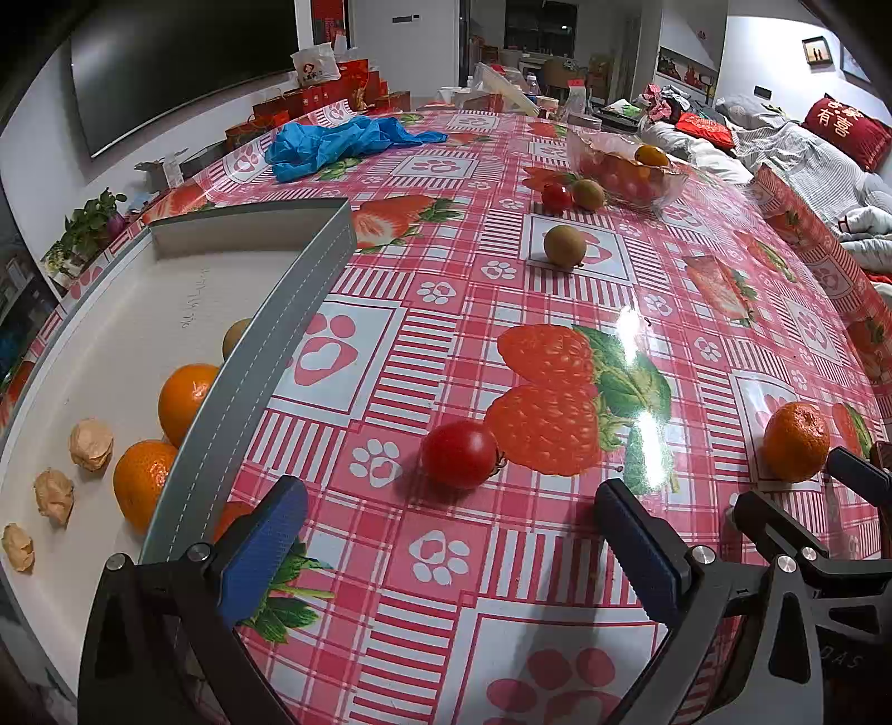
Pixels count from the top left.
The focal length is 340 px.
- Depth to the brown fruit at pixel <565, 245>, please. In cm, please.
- 17.2 centimeters
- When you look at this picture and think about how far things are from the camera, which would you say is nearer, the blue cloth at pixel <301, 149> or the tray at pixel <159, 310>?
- the tray
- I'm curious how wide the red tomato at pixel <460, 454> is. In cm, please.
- 2.4 centimeters
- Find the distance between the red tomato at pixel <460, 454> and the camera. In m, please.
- 0.101 meters
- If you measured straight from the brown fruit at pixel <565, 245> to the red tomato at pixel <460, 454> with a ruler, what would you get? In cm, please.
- 13.4 centimeters
